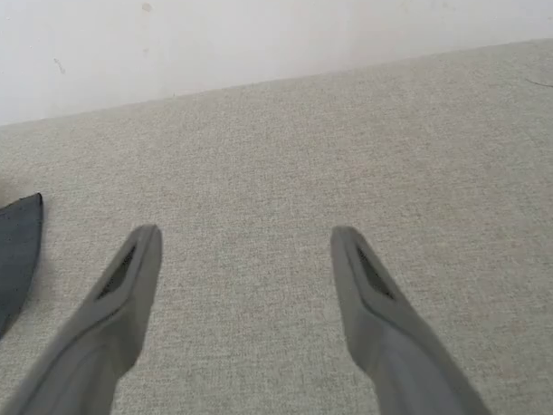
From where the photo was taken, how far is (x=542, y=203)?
24.7cm

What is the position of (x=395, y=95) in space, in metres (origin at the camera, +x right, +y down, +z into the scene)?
(0.090, -0.086, 0.345)

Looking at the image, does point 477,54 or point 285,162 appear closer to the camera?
point 285,162

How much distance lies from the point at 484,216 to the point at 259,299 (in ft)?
0.418

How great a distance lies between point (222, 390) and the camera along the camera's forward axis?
0.633ft

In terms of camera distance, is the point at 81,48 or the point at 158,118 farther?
the point at 81,48

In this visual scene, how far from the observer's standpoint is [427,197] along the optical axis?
25.8 cm

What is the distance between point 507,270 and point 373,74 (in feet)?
0.708

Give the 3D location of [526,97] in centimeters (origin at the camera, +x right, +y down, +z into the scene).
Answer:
(17.7, -7.9, 32.4)

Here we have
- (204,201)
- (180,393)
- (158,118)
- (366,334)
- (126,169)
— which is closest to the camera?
(366,334)

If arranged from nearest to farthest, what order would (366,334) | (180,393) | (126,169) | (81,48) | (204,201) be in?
(366,334), (180,393), (204,201), (126,169), (81,48)

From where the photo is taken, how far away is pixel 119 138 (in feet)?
1.151

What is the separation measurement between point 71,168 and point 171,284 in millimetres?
151

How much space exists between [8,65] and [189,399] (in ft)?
1.577

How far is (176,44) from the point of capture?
0.487m

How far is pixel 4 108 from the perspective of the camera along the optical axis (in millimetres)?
536

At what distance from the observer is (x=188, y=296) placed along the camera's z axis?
8.87 inches

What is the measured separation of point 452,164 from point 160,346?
19.6 cm

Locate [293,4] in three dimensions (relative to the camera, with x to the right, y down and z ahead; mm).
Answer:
(17, -215, 461)

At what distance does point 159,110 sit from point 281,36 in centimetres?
18.3

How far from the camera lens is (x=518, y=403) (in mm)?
180

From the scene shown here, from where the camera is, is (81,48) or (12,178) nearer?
(12,178)

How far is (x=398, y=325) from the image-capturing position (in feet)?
0.267
